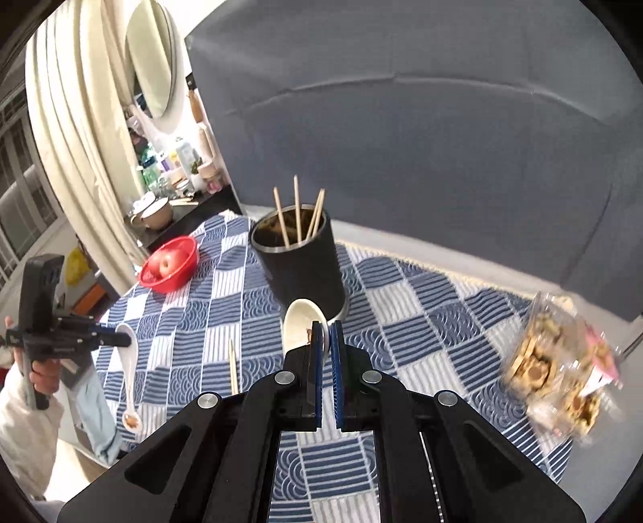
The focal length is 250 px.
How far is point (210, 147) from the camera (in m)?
0.66
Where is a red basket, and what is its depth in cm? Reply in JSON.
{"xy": [177, 278], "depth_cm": 48.2}
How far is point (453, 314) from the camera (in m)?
0.34
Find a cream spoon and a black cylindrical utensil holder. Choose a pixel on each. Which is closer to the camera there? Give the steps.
Cream spoon: at (299, 326), depth ≈ 14.2 cm
Black cylindrical utensil holder: at (304, 266), depth ≈ 29.0 cm
Compare the depths: 14.2 < 29.0
Closer: cream spoon
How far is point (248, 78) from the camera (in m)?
0.42
